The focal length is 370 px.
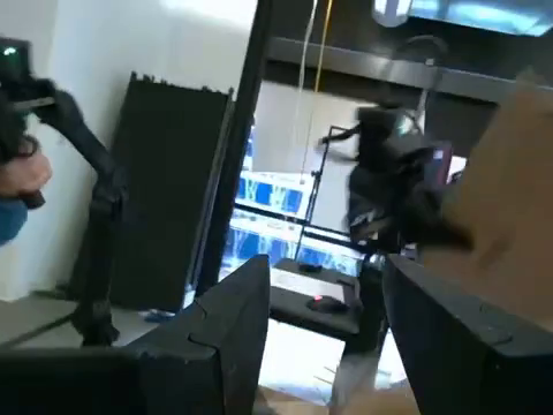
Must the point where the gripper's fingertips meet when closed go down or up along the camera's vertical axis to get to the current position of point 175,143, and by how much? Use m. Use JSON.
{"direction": "up", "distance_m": 0.526}

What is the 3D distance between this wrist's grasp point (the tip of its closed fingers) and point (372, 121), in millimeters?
384

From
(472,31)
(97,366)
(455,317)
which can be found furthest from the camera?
(472,31)

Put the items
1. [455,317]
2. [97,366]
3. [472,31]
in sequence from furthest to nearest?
[472,31] > [455,317] > [97,366]

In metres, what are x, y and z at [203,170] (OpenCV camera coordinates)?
(-0.562, -0.291, 2.924)

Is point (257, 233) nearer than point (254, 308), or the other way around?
point (254, 308)

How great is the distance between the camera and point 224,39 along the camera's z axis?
3.128 m

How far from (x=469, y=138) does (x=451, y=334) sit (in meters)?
3.315

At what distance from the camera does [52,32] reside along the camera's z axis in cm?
229.9

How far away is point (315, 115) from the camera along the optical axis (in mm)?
3321

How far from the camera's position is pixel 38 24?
2.310 metres

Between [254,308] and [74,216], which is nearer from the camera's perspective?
[254,308]

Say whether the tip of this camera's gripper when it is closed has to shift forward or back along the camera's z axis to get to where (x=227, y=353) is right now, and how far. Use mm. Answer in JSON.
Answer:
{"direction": "back", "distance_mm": 47}

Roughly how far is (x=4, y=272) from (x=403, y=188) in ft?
10.950

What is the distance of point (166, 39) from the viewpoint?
3.264m

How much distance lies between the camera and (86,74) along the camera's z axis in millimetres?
2647

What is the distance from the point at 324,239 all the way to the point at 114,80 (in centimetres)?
212.0

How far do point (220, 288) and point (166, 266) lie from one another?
10.030 ft

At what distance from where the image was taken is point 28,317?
270.5 centimetres

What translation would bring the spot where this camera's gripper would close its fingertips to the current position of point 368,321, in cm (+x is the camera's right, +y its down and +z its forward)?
(16.3, 20.4, 61.0)

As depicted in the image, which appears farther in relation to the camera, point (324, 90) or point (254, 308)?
point (324, 90)

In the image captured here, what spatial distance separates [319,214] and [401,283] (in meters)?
3.249

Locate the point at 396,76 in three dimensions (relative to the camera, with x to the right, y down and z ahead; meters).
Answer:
(1.018, -1.103, 3.074)

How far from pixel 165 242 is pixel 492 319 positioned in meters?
3.076

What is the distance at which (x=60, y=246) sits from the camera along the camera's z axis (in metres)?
3.203

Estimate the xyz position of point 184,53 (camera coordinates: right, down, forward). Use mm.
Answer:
(-781, -1321, 3229)

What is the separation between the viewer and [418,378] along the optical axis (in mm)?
82
